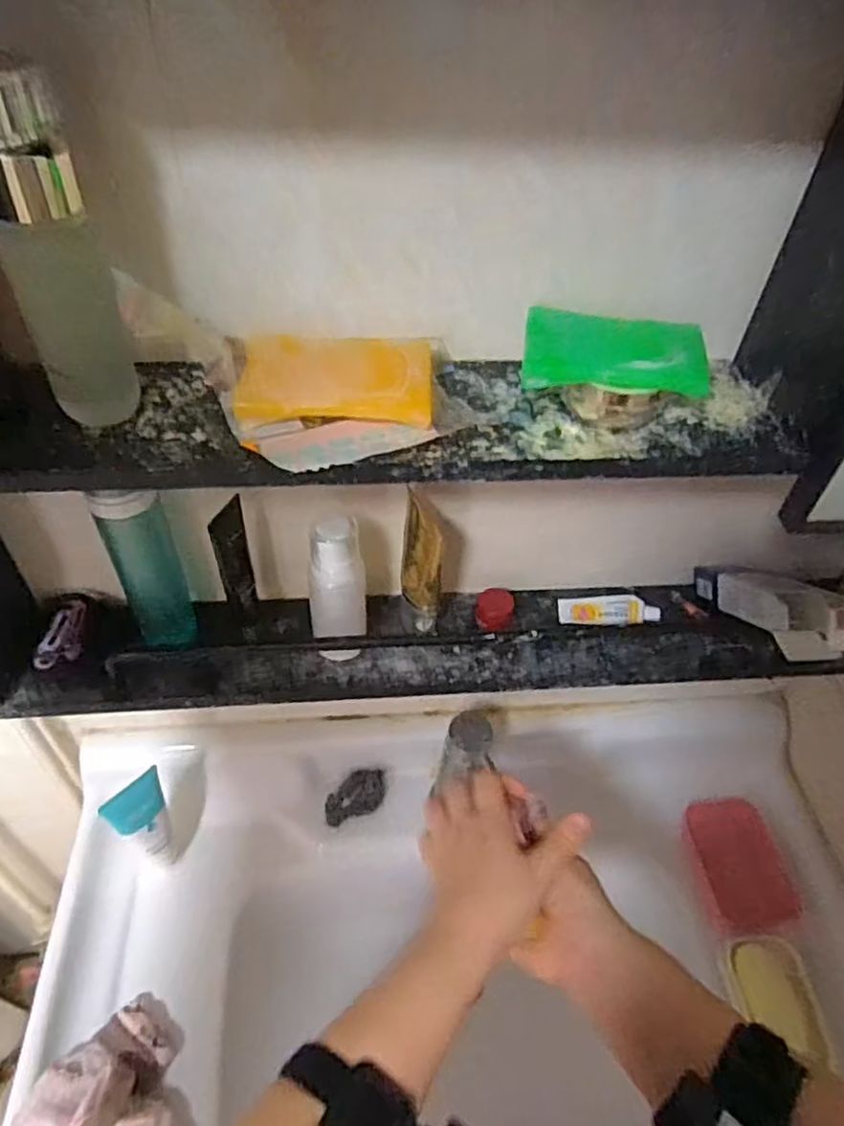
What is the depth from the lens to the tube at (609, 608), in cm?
60.0
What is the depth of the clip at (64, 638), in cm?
55.8
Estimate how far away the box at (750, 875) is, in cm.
75.2
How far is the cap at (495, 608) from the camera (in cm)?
58.4
